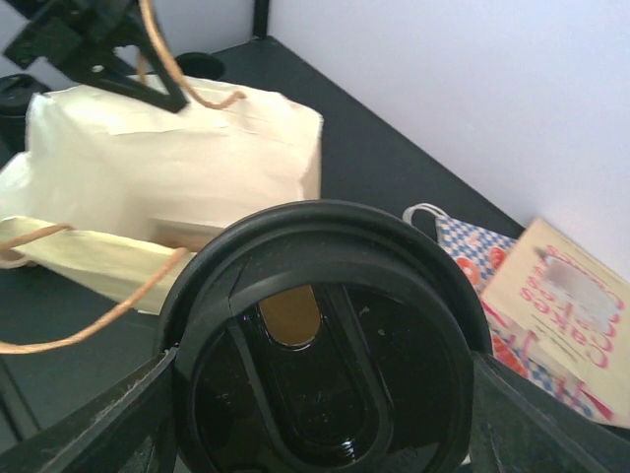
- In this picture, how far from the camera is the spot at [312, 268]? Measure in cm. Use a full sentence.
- From where the picture was taken, the spot at [312, 268] is about 7.8 cm away.
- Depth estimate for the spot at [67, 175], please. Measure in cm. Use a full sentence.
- In this image, the depth of the spot at [67, 175] is roughly 30.1 cm.
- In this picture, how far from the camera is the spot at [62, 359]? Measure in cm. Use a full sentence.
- The camera is separated from the spot at [62, 359] by 42.9 cm.
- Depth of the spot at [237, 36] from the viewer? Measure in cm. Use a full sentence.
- The camera sees the spot at [237, 36] at a depth of 92.4 cm.
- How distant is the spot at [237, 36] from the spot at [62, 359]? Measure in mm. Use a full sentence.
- The distance of the spot at [62, 359] from the spot at [237, 36] is about 800 mm.
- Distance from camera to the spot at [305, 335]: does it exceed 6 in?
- No
